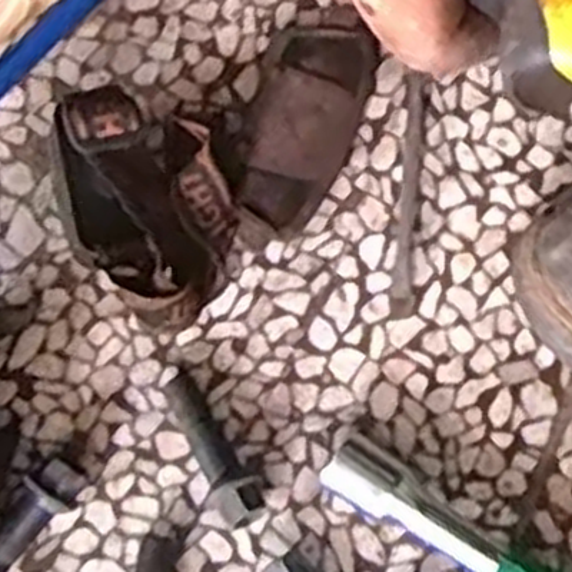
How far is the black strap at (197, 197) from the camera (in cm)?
43.9
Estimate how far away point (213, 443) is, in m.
0.408
